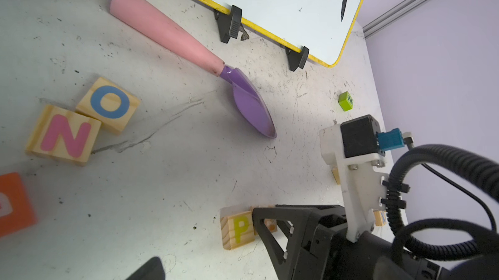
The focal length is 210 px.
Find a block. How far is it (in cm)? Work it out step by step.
Location: (66, 131)
Opposite edges: (55, 159), (71, 111)
Size in the image = sqrt((71 - 55)^2 + (159 - 111)^2) = 51 px
Physical size: about 3.1 cm
Depth = focal length * physical size / size in the image = 210 * 3.1 / 51 = 12.8 cm
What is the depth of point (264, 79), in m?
0.31
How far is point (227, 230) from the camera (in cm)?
20.4
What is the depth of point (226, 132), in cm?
24.2
